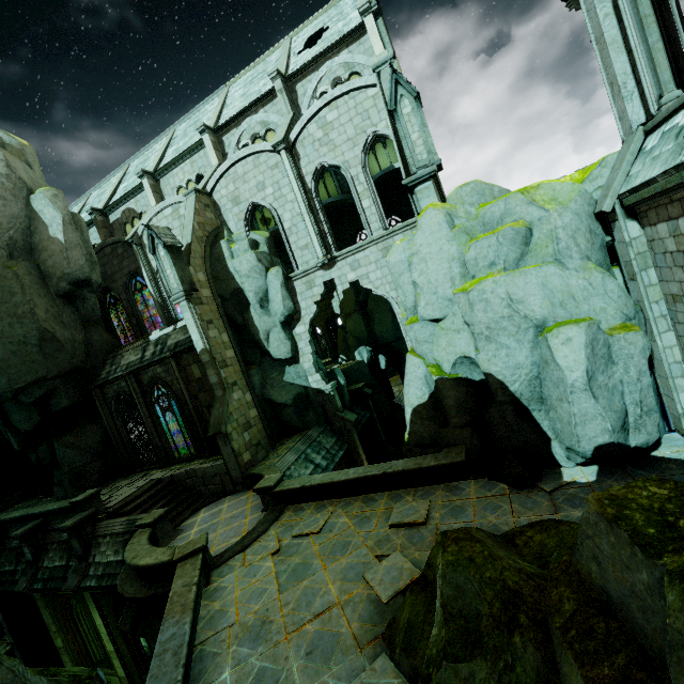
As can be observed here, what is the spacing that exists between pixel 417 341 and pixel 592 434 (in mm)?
5458

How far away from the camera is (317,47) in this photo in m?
20.7

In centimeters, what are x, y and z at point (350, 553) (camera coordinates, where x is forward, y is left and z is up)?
(904, -21, -558)

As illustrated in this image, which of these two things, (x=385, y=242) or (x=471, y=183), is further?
(x=385, y=242)

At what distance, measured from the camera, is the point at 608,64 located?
7.95 m

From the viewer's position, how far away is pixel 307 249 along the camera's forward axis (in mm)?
18594

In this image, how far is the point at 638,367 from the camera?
25.7ft

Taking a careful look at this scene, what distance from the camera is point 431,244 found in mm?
10961

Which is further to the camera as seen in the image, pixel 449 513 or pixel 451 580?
pixel 449 513

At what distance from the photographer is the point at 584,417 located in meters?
7.97

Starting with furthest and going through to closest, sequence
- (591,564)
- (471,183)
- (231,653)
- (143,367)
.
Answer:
(143,367) > (471,183) > (231,653) > (591,564)

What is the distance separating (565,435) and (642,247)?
15.9 ft

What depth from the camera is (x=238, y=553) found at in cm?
1092

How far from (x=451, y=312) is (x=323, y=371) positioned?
1109cm

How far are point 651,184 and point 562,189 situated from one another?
2274 mm

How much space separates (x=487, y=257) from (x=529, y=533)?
266 inches

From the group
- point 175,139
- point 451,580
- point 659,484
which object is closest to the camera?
point 659,484

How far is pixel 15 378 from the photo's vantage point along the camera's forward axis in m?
18.0

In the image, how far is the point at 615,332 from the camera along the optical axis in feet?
26.1

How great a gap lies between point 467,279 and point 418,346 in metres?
2.84

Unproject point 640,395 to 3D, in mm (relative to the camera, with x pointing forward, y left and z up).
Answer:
(7902, -6902, -1247)

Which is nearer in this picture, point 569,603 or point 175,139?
point 569,603

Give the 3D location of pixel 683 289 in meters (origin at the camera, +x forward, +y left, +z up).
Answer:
(7.20, -7.19, 1.11)
